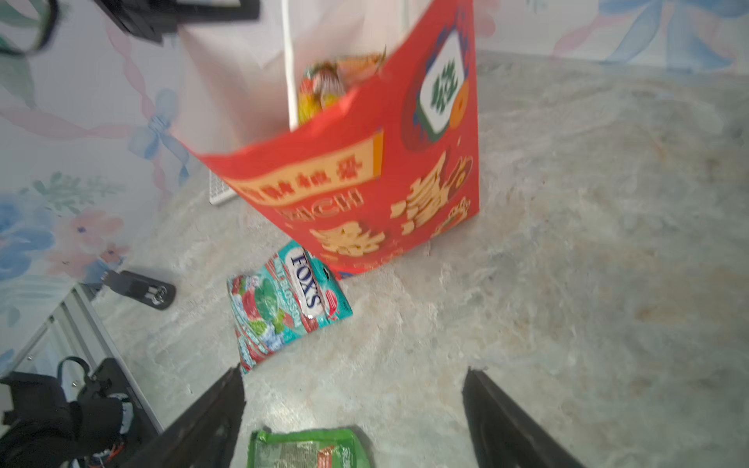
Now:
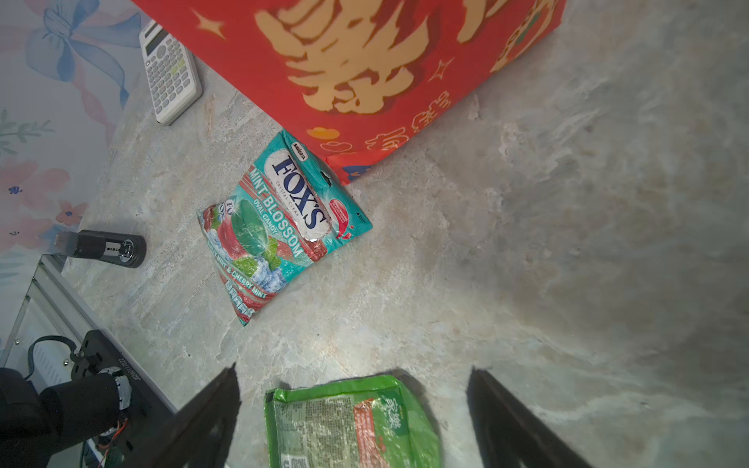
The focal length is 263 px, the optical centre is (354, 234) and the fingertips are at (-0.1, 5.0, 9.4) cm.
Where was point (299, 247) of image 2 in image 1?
[299, 320]
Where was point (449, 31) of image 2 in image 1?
[396, 232]
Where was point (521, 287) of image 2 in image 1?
[443, 376]
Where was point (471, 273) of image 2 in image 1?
[413, 360]
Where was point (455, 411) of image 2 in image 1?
[391, 464]
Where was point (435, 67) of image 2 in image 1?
[391, 242]
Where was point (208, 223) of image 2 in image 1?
[236, 289]
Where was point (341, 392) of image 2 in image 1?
[310, 439]
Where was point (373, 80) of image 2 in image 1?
[357, 247]
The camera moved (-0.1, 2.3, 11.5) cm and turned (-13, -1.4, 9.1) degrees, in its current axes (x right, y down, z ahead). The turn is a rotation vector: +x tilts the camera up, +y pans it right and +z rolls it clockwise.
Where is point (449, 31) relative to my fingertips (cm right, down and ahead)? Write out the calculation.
In image 1: (396, 232)
Lens distortion: small, but non-square pixels can throw off triangulation
Depth by eye ≈ 13.5 cm
Right of the camera ≈ 4.9 cm
Down from the camera ≈ -9.8 cm
Offset = (right, down, depth) - fingertips = (4.9, -9.8, 13.5) - (-0.1, 5.0, 9.4) = (5.0, -14.8, 4.1) cm
Is that point where the fingertips would close? no
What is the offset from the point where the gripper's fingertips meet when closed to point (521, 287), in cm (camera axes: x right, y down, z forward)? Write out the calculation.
In image 1: (443, 376)
Lens distortion: small
With the camera's turn undone = (443, 376) rotated by (13, 1.4, -9.1) degrees = (458, 293)
Shift in x = 458 - 521 = -63 px
Pixels from centre = 458 - 354 = 104 px
Depth = (focal length * move right - pixels from centre * move ahead) / shift = (263 * (-0.1) - 104 * 11.5) / (-63) = (-26.3 - 1196) / (-63) = -1222.3 / (-63) = 19.4 cm
Right of the camera ≈ 12.4 cm
Down from the camera ≈ 3.7 cm
Offset = (right, down, depth) - fingertips = (12.4, 3.7, 19.4) - (-0.1, 5.0, 9.4) = (12.5, -1.3, 10.0) cm
Is that point where the fingertips would close? no
